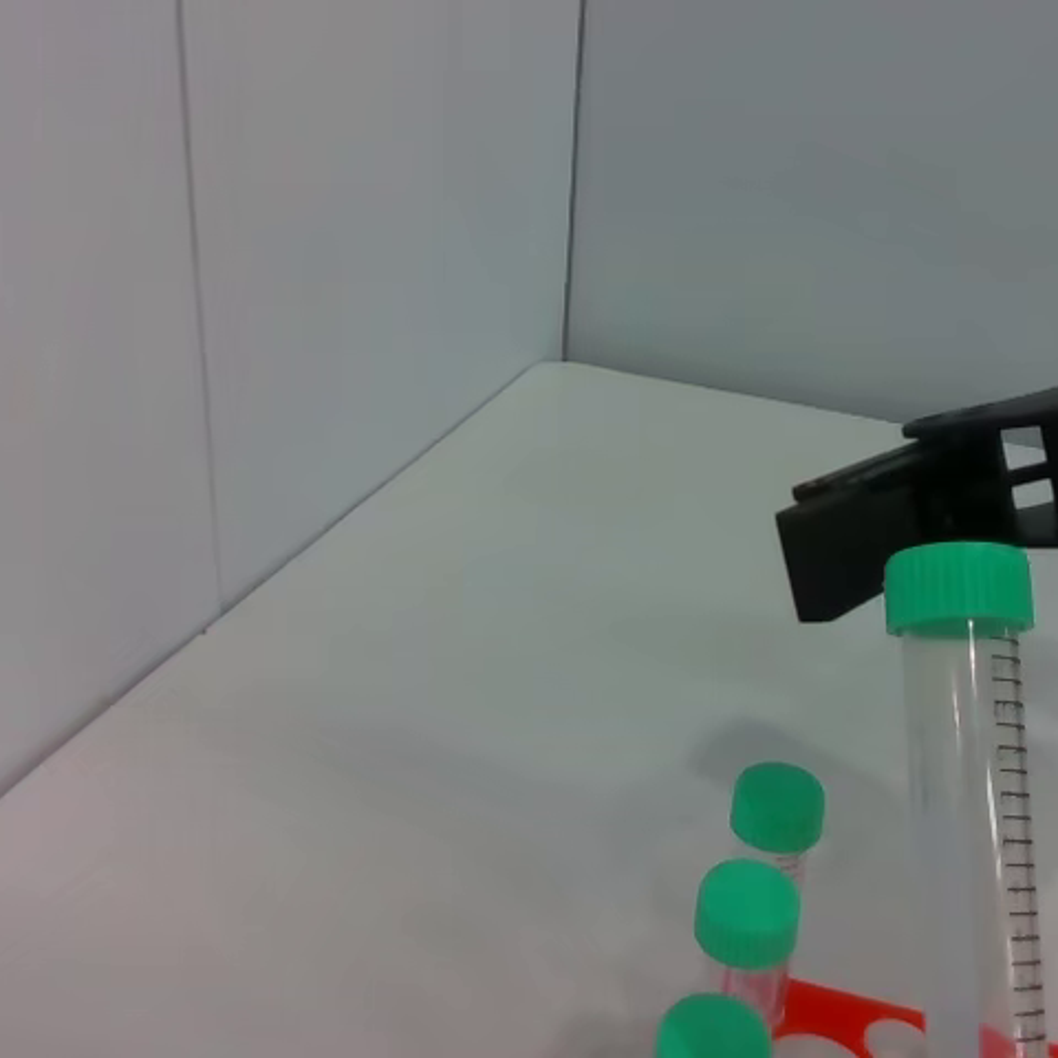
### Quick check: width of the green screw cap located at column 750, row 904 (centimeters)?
The green screw cap located at column 750, row 904: about 2.0 centimeters.

